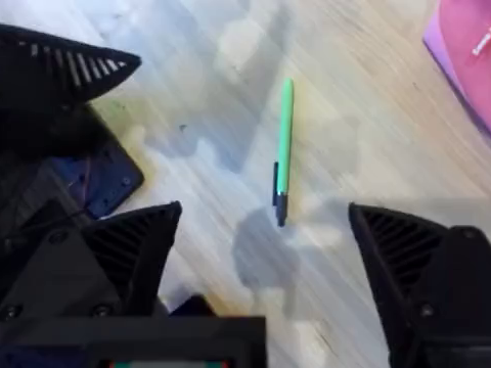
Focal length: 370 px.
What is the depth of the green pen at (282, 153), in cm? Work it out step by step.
Physical size ≈ 14.4 cm
Edges: (278, 225), (287, 79)
Size in pixels = sqrt((287 - 278)^2 + (225 - 79)^2) = 146 px
Depth = focal length * physical size / size in pixels = 370 * 14.4 / 146 = 36.5 cm
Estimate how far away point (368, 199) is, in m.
0.355
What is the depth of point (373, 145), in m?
0.355
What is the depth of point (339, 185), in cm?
36.1
